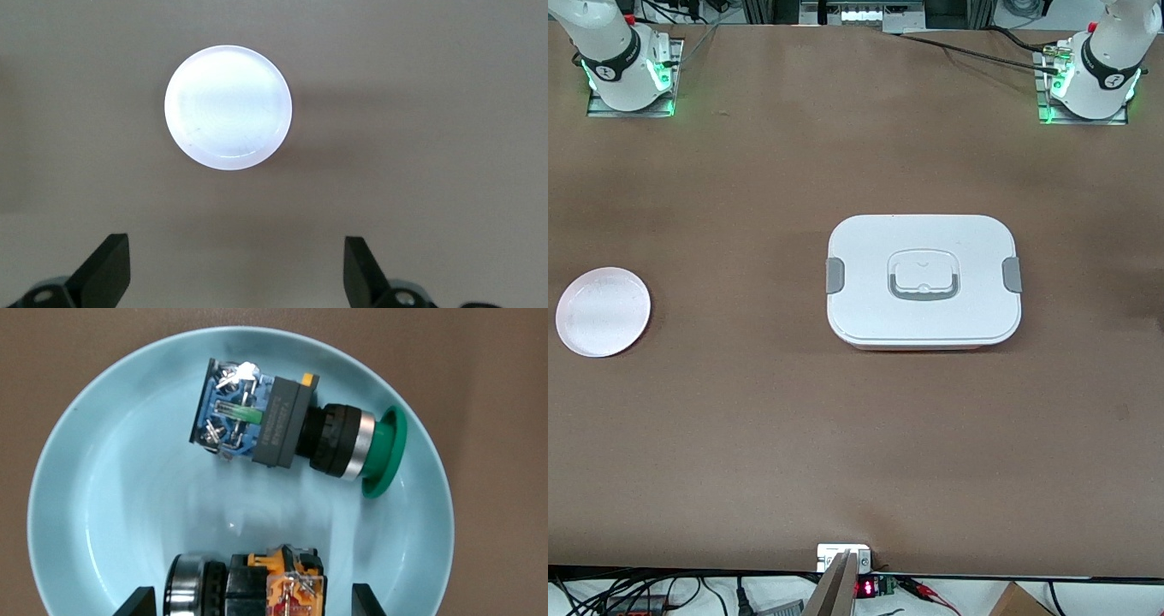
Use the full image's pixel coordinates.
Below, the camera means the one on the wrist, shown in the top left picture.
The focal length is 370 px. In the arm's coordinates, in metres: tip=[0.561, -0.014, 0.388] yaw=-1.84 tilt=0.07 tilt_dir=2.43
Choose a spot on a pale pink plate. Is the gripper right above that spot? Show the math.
Pale pink plate: at (228, 107)
Where the gripper would land: (262, 104)
Offset right in the image ≈ -0.050 m
Offset up in the image ≈ -0.004 m
Image right, in the arm's axes = (cos(yaw), sin(yaw)) = (cos(-1.84), sin(-1.84)) = (-0.266, -0.964)
Image up, in the arm's axes = (-sin(yaw), cos(yaw)) = (0.964, -0.266)
Move = offset right · image right + offset up · image up = -0.050 · (-0.266, -0.964) + (-0.004) · (0.964, -0.266) = (0.009, 0.049) m
Goal = tip + move = (0.561, -0.014) + (0.009, 0.049) = (0.570, 0.035) m
Distance to move = √(0.009² + 0.049²) = 0.050 m
Lined up (within 0.02 m)? 0.050 ≥ 0.02, so no
